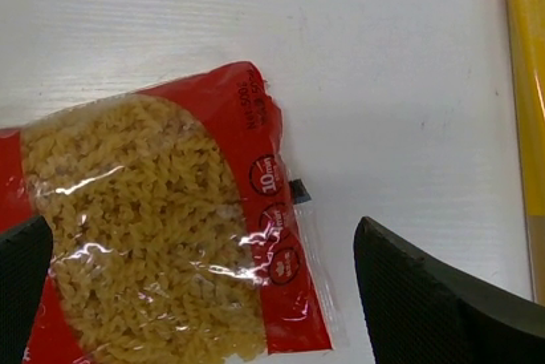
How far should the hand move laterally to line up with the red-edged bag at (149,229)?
left: 3.0 cm
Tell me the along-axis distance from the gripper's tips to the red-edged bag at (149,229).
6.1 cm
